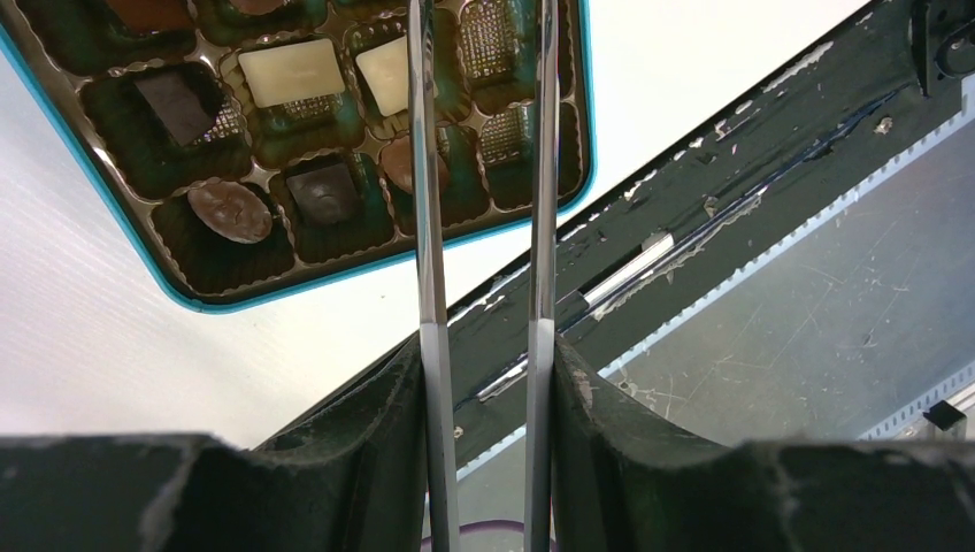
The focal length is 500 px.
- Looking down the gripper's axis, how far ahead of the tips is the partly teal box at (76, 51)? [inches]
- Along the gripper's pointing direction, the partly teal box at (76, 51) lies ahead of the fingertips by 3.0 inches.
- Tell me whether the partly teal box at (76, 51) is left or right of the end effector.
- To grasp the partly teal box at (76, 51), the jaws have to slide left.
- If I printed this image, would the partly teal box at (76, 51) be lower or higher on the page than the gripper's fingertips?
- The partly teal box at (76, 51) is higher in the image.
